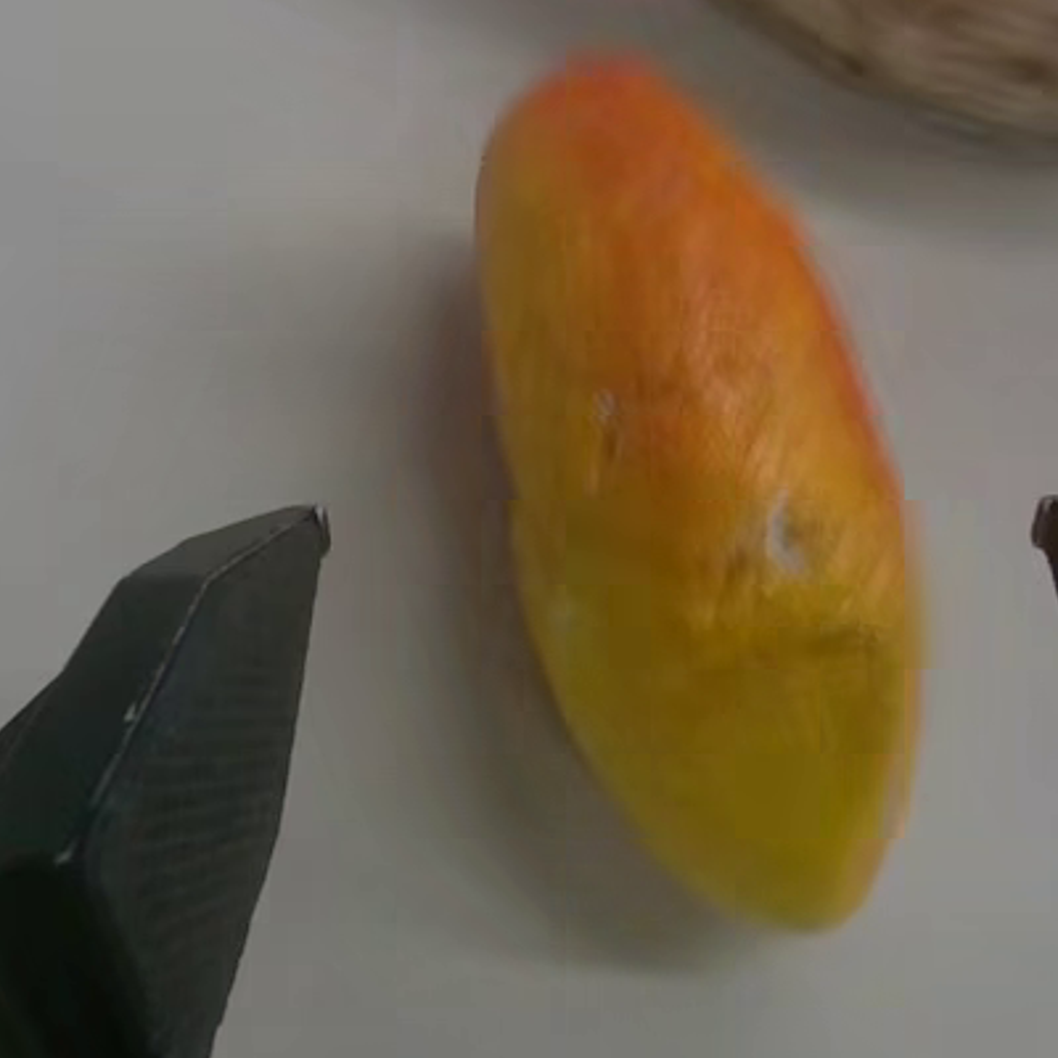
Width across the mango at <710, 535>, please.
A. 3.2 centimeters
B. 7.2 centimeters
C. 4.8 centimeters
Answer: C
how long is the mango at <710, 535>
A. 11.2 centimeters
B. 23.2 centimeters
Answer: A
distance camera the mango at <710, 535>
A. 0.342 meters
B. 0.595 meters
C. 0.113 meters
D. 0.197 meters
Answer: C
